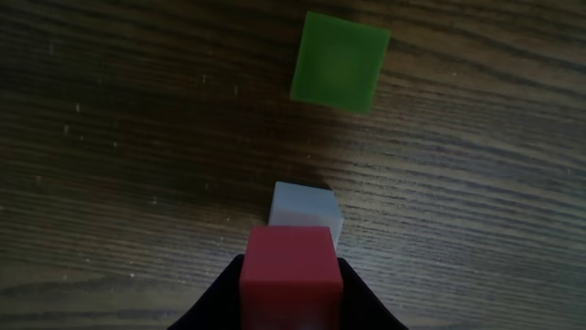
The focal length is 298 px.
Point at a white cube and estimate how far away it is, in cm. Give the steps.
Position in the image: (307, 210)
Edge pixels: (272, 203), (342, 221)
Span in the image = √((342 - 272)² + (221 - 203)²) = 72 px
True span ≈ 2.6 cm
Distance from the camera = focal length × true span / span in the image = 298 × 2.6 / 72 = 10.8 cm
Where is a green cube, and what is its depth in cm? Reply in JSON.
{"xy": [340, 62], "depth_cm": 9.0}
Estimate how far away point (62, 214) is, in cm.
13.4
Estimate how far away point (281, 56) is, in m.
0.115
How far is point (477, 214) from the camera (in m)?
0.135
